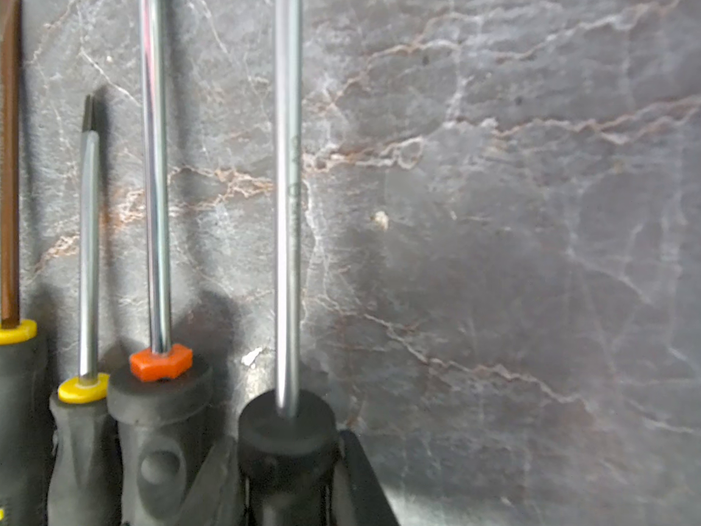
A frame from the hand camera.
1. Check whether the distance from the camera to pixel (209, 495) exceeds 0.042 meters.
yes
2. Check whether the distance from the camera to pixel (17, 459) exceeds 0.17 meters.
no
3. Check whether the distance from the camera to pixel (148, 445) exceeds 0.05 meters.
yes
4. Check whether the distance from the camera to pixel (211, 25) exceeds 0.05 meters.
yes
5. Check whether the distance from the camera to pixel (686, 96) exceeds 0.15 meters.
no
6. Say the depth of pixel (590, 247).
3.6 inches
